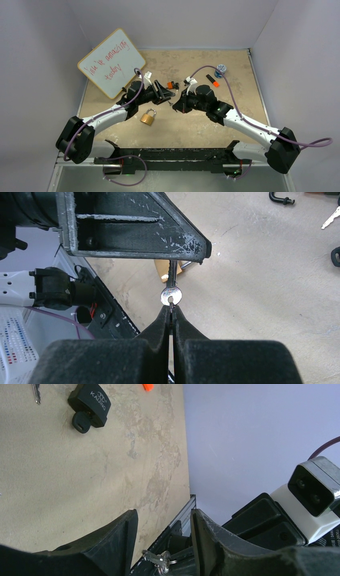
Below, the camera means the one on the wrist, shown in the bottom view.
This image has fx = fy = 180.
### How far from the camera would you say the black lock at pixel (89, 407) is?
Maybe 24.8 cm.

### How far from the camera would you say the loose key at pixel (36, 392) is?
Maybe 21.5 cm.

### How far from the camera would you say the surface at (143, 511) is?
Maybe 43.0 cm.

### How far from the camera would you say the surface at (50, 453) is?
Maybe 23.0 cm.

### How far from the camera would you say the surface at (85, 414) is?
Maybe 25.5 cm.

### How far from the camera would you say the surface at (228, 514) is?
Maybe 74.6 cm.

